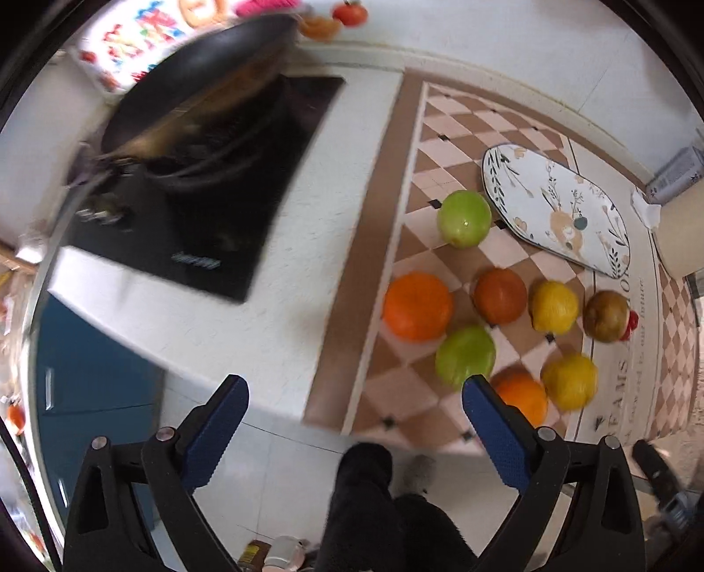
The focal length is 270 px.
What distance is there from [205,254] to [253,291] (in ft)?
0.253

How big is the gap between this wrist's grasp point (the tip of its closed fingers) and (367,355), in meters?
0.108

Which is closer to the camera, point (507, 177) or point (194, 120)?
point (194, 120)

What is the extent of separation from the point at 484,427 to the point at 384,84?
444 mm

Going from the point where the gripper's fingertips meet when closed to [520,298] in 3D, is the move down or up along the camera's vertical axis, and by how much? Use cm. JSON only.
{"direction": "up", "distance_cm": 3.5}

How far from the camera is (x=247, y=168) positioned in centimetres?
28.8

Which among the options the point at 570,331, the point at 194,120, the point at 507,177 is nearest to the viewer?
the point at 194,120

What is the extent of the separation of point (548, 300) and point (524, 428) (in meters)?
0.190

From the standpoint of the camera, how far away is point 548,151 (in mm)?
278

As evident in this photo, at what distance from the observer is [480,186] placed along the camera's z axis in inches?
10.52

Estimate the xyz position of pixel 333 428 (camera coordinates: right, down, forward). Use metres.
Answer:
(-0.019, 0.117, 0.225)

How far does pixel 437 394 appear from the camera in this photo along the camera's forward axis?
0.739ft

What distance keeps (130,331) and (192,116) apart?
26.9 centimetres

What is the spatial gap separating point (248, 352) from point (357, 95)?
0.370 m

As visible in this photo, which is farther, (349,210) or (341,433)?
(349,210)

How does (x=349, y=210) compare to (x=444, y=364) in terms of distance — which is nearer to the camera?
(x=444, y=364)

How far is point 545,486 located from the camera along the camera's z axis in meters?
0.042

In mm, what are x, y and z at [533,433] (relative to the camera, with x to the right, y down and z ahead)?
(57, 43, 64)

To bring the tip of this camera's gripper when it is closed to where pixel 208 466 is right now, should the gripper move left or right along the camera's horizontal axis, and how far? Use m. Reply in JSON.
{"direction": "left", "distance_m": 0.048}

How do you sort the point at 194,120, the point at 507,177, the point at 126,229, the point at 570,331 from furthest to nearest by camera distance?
the point at 126,229 > the point at 507,177 > the point at 570,331 > the point at 194,120

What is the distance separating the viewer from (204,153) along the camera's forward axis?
0.242m

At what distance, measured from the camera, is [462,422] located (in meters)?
0.217

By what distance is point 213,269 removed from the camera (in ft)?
0.857

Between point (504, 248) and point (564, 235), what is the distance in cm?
9.2

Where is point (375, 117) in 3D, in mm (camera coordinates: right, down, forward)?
(28, -241, 299)

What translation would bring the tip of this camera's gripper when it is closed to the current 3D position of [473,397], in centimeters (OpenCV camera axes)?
(4.9, 0.5, -3.4)

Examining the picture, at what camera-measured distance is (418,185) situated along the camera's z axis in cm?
27.1
